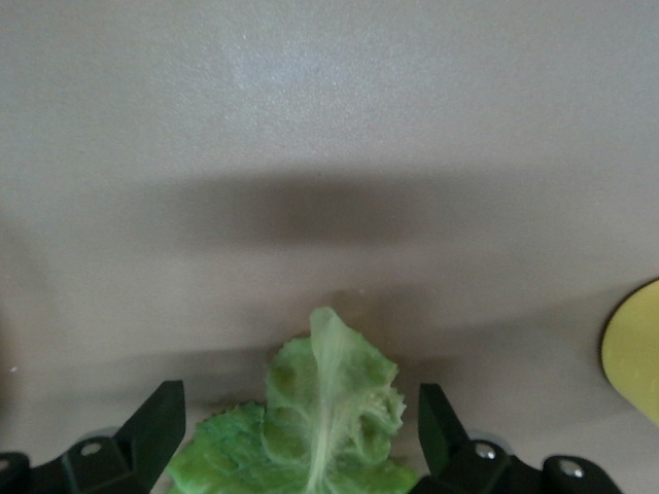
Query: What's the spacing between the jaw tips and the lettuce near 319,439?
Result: around 2.0 centimeters
